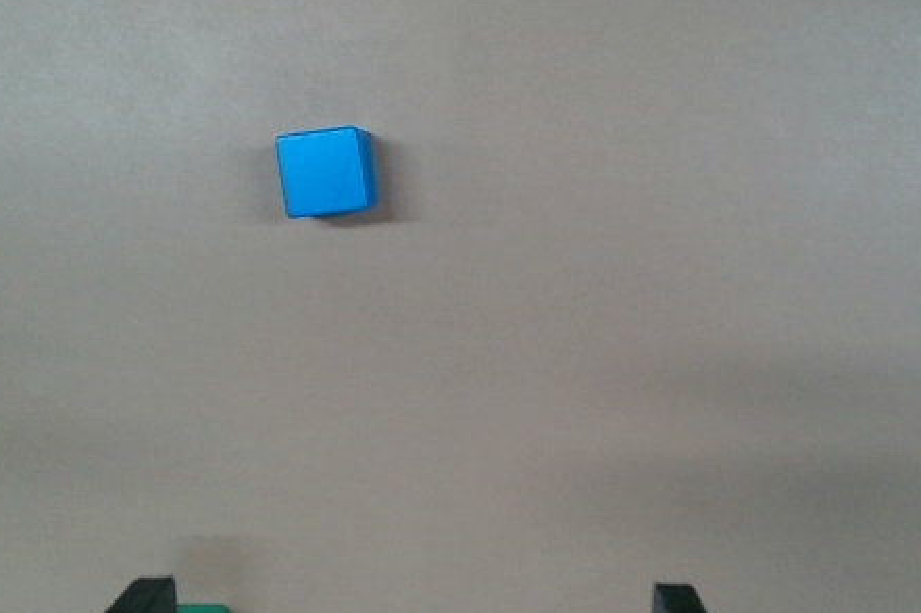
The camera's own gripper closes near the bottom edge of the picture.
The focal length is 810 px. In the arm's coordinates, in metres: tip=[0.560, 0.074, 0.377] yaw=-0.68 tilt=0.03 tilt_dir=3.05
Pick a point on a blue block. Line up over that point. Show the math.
Blue block: pixel (326, 165)
Going straight down, the gripper lands at: (469, 323)
Error right in the picture ≈ -0.081 m
Error up in the picture ≈ 0.104 m
Picture right, in the arm's axes = (cos(yaw), sin(yaw)) = (cos(-0.68), sin(-0.68)) = (0.778, -0.629)
Picture up, in the arm's axes = (-sin(yaw), cos(yaw)) = (0.629, 0.778)
Move = error right * picture right + error up * picture up = -0.081 * (0.778, -0.629) + 0.104 * (0.629, 0.778) = (0.002, 0.132) m
Goal = tip + move = (0.560, 0.074) + (0.002, 0.132) = (0.562, 0.206) m
Length of the move = sqrt(0.002^2 + 0.132^2) = 0.132 m
Lined up to begin with (within 0.02 m)? 0.132 >= 0.02, so no
